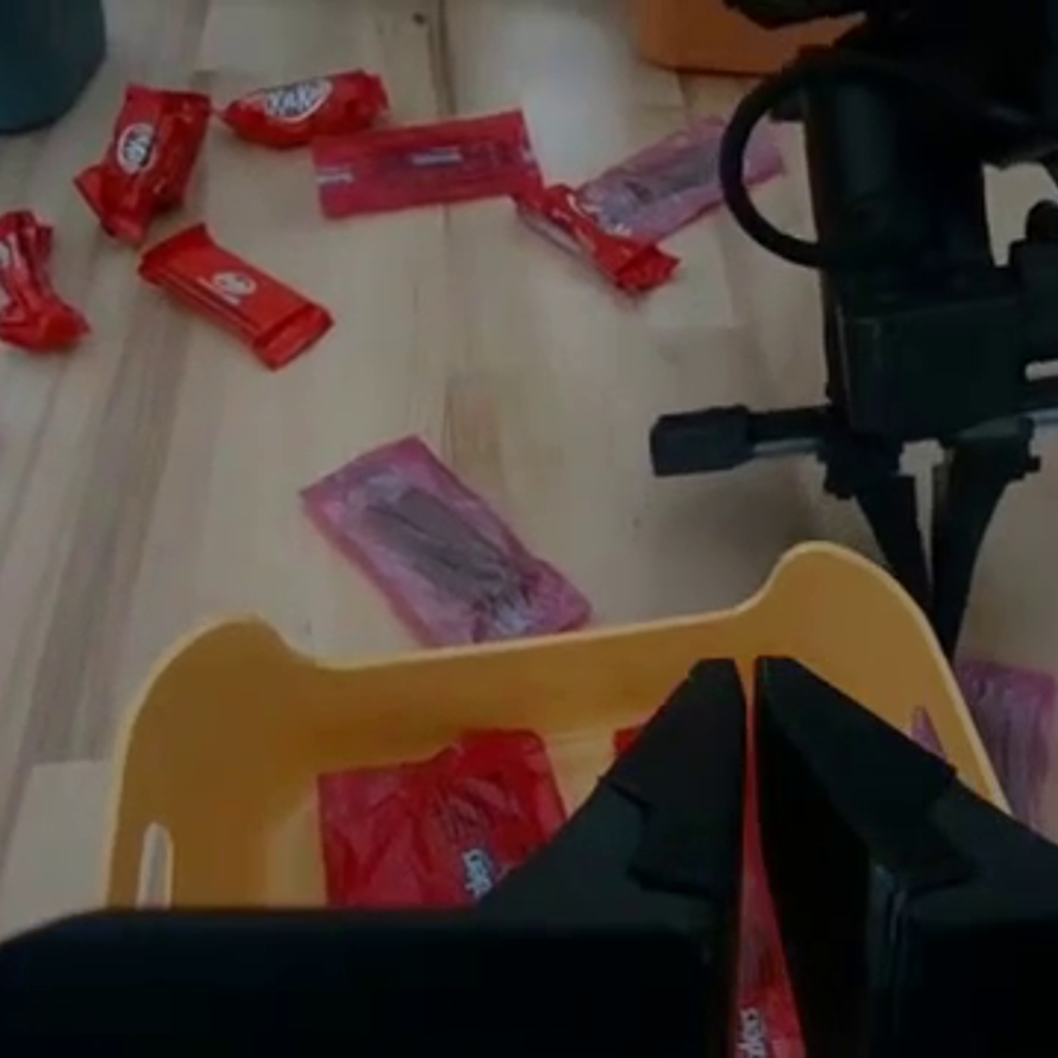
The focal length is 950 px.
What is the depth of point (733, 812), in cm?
7.0
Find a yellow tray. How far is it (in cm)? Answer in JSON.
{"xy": [260, 718], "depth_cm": 26.5}
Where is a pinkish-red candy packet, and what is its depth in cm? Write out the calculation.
Position in the image: (415, 527)
Edge pixels: (394, 607), (492, 510)
Span in the image = sqrt((492 - 394)^2 + (607 - 510)^2) = 138 px
Real span ≈ 5.3 cm
Distance = focal length * real span / span in the image = 950 * 5.3 / 138 = 36.5 cm
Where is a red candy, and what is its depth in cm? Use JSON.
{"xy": [218, 283], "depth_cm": 41.7}
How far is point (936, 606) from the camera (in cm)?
33.4
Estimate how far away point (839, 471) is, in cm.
32.8
